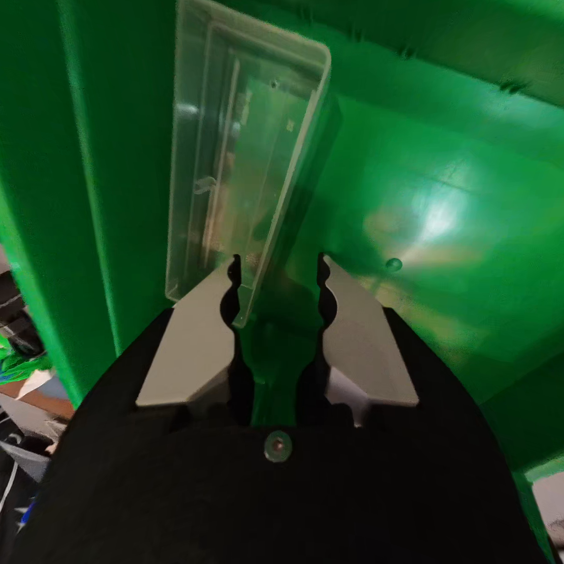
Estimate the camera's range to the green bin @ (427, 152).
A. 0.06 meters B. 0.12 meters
B
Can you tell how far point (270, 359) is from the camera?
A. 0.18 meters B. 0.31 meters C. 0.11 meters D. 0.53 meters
A
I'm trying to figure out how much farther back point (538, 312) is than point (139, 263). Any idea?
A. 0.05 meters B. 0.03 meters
B
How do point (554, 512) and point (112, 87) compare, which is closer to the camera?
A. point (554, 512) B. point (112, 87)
B
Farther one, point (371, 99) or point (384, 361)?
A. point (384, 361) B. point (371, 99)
B
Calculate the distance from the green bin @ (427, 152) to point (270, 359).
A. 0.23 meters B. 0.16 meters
B
